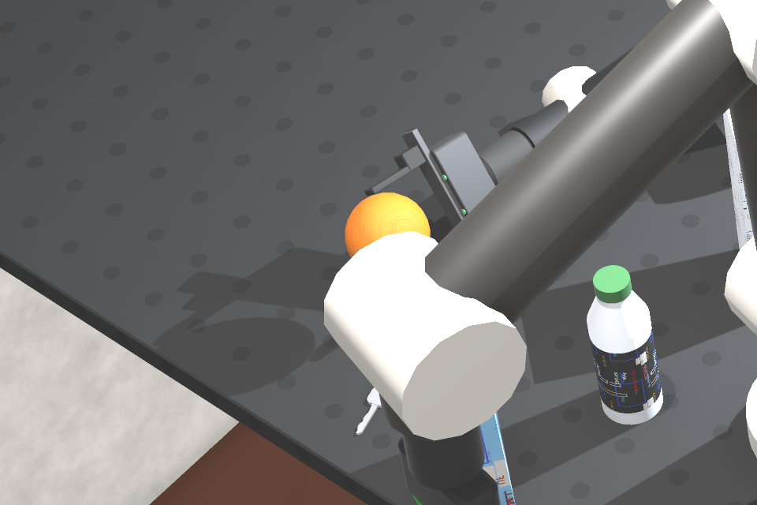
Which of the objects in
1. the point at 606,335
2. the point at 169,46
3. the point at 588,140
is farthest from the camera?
the point at 169,46

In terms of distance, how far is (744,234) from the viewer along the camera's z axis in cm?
233.2

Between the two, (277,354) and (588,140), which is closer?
(588,140)

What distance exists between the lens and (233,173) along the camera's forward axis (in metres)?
2.602

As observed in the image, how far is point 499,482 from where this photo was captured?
7.346 ft

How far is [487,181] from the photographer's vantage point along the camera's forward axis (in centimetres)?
238.7

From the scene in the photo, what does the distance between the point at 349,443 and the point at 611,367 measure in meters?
0.244

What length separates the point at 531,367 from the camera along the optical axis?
7.779 ft

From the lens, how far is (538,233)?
1.880m

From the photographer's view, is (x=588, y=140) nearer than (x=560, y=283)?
Yes

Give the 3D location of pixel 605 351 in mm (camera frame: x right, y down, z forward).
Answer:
(186, 81, 2246)

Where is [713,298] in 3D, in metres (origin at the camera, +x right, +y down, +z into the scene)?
(0.291, 0.040, 2.388)

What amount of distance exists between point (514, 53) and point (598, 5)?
0.099m

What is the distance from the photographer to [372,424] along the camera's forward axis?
7.740ft

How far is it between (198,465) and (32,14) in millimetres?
964

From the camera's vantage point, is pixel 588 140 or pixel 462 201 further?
pixel 462 201

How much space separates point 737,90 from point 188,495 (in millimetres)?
1815

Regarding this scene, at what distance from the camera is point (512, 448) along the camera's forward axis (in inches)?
91.08

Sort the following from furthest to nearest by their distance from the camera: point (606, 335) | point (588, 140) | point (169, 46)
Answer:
point (169, 46) > point (606, 335) > point (588, 140)

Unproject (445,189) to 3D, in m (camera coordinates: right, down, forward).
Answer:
(0.058, -0.054, 2.376)

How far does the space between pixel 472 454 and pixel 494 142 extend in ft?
1.588

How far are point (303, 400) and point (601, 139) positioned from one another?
594 mm

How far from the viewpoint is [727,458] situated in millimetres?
2266
